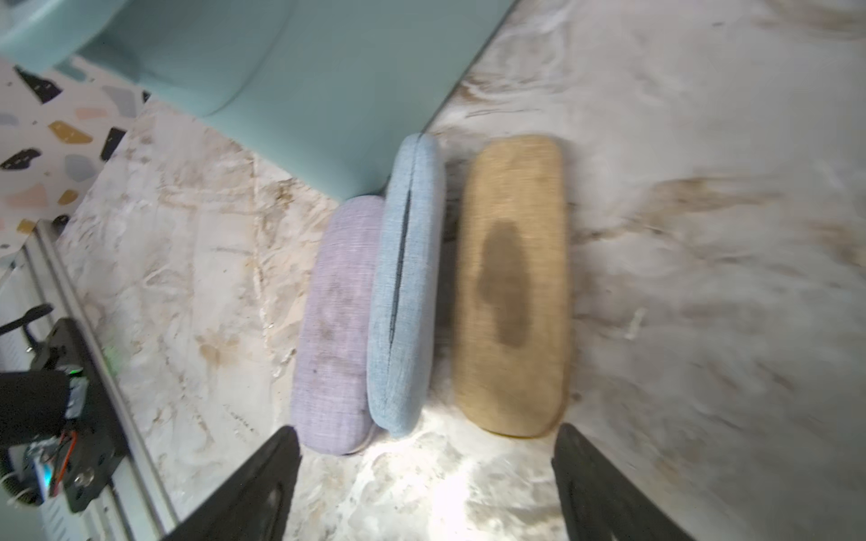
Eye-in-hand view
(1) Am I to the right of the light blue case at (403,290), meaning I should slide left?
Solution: Yes.
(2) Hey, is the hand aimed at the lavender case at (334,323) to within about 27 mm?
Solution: No.
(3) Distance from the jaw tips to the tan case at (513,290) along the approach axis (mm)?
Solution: 74 mm.
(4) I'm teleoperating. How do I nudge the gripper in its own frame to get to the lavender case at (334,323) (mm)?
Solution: Left by 59 mm, down by 27 mm, forward by 94 mm.
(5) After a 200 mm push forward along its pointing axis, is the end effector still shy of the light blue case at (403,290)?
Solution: No.
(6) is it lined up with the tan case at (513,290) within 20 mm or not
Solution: No.
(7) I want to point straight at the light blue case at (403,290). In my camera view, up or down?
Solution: Up.
